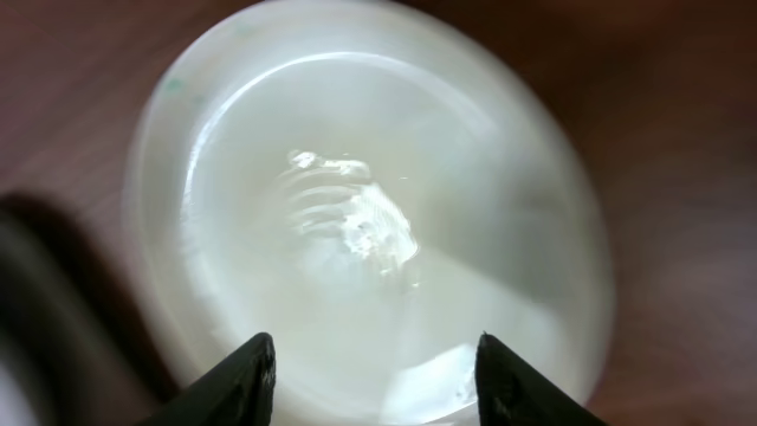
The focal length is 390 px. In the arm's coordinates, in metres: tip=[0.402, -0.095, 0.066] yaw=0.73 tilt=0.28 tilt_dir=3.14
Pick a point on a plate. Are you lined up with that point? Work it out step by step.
Plate: pixel (368, 213)
Spot straight below the gripper: (410, 259)
Gap right in the picture ≈ -0.017 m
Gap up in the picture ≈ 0.018 m
Picture right, in the arm's axes = (cos(yaw), sin(yaw)) = (cos(0.73), sin(0.73)) = (0.745, 0.667)
Picture up, in the arm's axes = (-sin(yaw), cos(yaw)) = (-0.667, 0.745)
Move = gap right * picture right + gap up * picture up = -0.017 * (0.745, 0.667) + 0.018 * (-0.667, 0.745) = (-0.025, 0.002) m
Goal = tip + move = (0.402, -0.095) + (-0.025, 0.002) = (0.377, -0.093) m
Distance to move = sqrt((-0.025)^2 + 0.002^2) = 0.025 m
Lined up (within 0.02 m)? 0.025 >= 0.02, so no
